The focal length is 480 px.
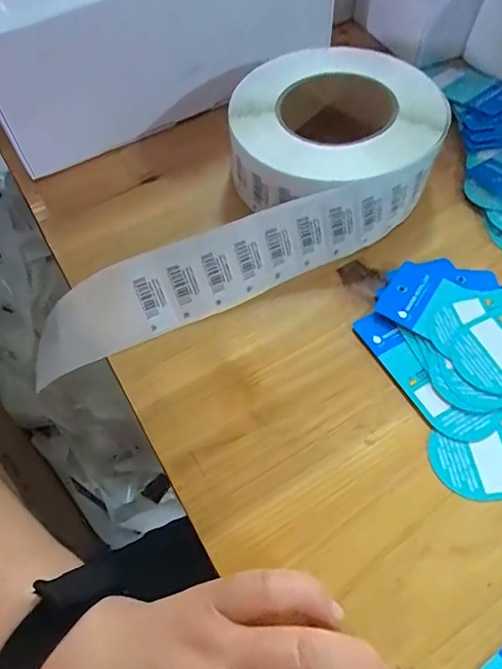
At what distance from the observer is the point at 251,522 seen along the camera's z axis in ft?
0.793

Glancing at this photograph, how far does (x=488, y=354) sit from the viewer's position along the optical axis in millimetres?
281

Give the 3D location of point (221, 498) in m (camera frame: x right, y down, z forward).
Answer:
(-0.015, 0.084, 0.247)

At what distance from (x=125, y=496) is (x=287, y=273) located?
2.485 feet

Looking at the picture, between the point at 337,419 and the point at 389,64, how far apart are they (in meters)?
0.253

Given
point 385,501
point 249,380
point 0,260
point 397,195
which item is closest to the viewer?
point 385,501

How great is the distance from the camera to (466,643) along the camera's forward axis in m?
0.213

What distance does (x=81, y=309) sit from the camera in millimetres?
289

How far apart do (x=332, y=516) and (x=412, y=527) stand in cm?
3.9

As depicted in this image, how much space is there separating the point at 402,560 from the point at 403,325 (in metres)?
0.130

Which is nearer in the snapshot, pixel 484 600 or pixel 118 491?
pixel 484 600

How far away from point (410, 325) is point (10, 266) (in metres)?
1.215

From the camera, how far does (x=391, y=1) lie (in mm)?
422

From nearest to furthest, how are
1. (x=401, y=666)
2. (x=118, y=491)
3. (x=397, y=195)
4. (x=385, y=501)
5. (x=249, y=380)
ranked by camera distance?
(x=401, y=666) < (x=385, y=501) < (x=249, y=380) < (x=397, y=195) < (x=118, y=491)

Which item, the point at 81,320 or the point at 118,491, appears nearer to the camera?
the point at 81,320

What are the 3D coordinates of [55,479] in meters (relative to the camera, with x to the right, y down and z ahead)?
(-0.412, 0.305, 1.019)

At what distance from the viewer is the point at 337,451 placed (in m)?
0.259

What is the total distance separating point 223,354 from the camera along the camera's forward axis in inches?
11.39

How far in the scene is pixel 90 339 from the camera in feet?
0.956

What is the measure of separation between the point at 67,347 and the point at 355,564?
201mm

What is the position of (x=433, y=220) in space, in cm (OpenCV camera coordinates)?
(12.7, -7.9, 33.8)

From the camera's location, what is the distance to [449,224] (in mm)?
337

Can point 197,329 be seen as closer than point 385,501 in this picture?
No
